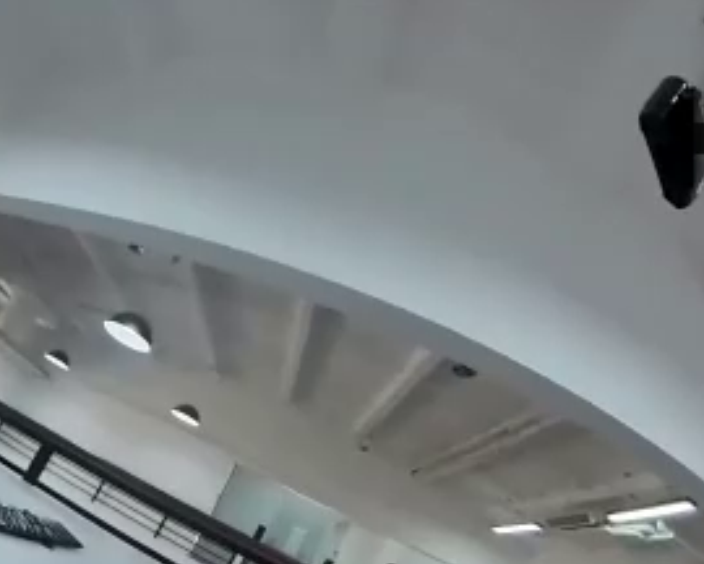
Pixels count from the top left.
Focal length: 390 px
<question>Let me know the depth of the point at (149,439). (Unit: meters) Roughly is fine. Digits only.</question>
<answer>5.95</answer>
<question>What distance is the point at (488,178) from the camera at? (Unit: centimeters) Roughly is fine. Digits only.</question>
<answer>266</answer>
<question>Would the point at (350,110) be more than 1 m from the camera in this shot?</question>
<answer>Yes.</answer>
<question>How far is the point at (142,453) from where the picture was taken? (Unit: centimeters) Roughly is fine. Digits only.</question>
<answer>575</answer>
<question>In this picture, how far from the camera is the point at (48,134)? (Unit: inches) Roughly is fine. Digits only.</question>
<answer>93</answer>
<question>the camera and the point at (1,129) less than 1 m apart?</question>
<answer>No.</answer>
